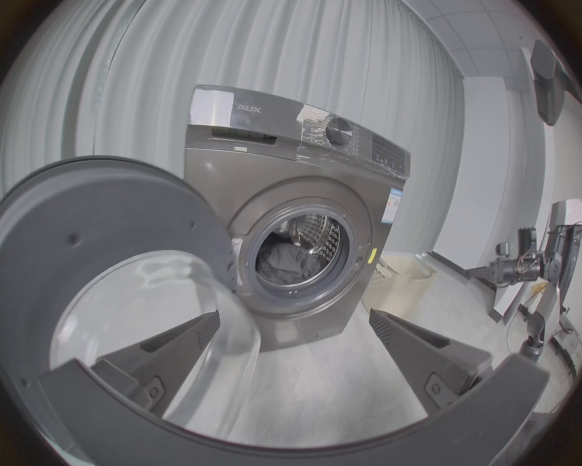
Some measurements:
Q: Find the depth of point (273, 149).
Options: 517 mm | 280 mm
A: 280 mm
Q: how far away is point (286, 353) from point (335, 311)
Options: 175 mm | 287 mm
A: 287 mm
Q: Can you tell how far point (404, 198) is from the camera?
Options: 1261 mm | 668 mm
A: 1261 mm
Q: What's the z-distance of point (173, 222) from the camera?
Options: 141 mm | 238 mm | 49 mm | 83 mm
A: 141 mm
